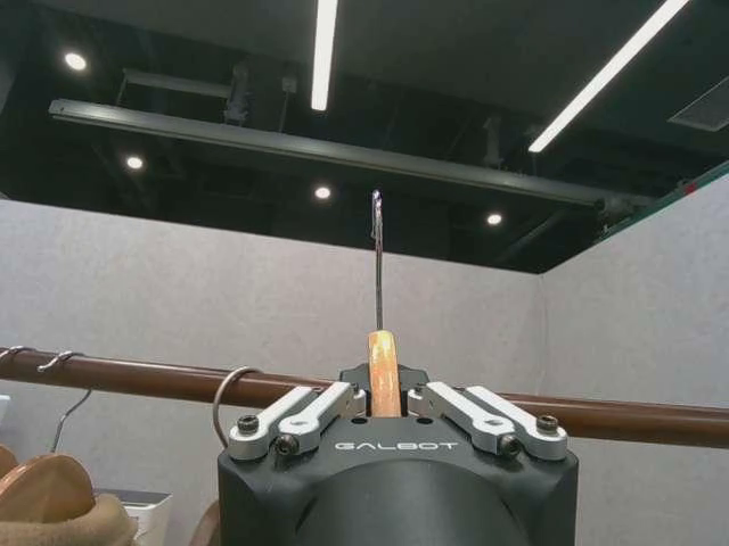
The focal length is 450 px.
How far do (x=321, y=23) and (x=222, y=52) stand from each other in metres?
1.47

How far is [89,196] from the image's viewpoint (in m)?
5.07

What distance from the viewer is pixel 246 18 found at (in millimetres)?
3007

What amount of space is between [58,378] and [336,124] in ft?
14.24

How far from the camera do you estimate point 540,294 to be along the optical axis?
225.9 cm

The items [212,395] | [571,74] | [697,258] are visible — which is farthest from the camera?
[571,74]

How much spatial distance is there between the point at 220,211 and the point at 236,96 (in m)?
1.81

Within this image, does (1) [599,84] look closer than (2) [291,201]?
Yes

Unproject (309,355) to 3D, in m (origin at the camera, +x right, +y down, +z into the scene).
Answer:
(-0.223, 0.360, 2.003)

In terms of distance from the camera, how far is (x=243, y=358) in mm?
1954

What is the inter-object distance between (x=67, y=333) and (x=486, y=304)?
6.252 ft

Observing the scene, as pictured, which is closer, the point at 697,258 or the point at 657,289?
the point at 697,258

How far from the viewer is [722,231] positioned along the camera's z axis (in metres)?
1.34

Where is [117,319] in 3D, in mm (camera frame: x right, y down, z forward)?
(-1052, 191, 1934)

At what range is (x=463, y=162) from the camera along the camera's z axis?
15.302 ft

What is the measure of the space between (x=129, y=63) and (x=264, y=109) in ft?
4.09

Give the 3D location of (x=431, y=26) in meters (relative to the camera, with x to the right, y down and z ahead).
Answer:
(0.481, -1.660, 2.946)

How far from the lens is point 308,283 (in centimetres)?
210.5

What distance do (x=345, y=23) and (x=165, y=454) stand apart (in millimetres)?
2824

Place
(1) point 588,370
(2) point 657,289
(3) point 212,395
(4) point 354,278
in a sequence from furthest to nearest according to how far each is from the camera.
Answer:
1. (4) point 354,278
2. (1) point 588,370
3. (2) point 657,289
4. (3) point 212,395

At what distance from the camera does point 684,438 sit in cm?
26.1

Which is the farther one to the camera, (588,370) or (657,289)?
(588,370)

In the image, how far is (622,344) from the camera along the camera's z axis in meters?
1.68
